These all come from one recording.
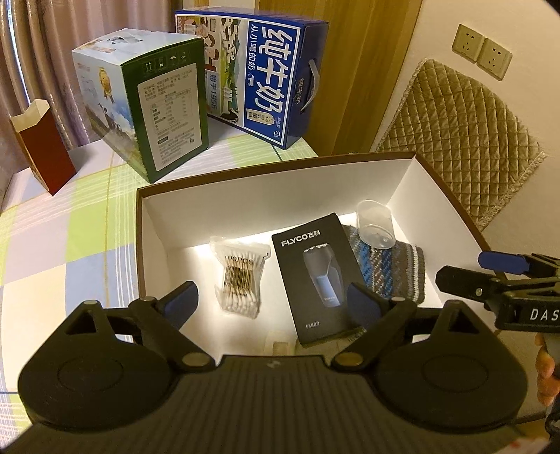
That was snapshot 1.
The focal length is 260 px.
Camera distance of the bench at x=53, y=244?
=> 11.5 inches.
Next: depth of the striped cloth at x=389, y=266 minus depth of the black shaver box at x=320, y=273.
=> 2.0 inches.
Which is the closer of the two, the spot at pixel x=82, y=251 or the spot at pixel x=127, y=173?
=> The spot at pixel x=82, y=251.
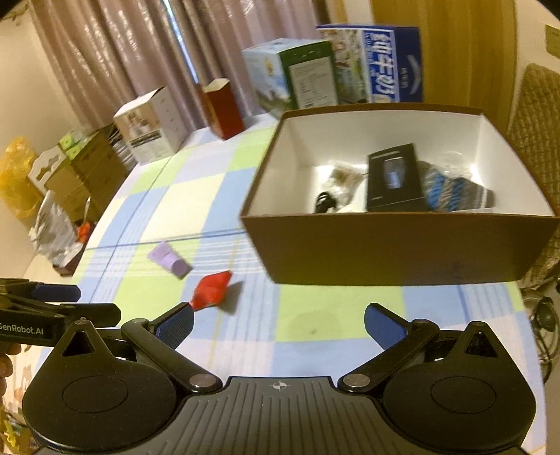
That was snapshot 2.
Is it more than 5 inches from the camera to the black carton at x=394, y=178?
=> Yes.
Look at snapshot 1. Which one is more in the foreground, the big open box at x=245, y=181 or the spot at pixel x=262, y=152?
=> The big open box at x=245, y=181.
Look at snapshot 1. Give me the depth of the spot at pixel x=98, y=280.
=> 11.0 inches.
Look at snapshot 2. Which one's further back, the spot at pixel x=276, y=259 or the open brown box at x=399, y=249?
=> The spot at pixel x=276, y=259.
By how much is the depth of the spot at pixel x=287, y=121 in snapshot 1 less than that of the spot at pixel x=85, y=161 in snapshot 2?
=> 23.7 inches.
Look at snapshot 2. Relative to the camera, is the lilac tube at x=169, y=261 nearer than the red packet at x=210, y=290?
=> No.
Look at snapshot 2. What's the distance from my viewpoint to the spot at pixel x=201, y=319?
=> 12.8 inches.
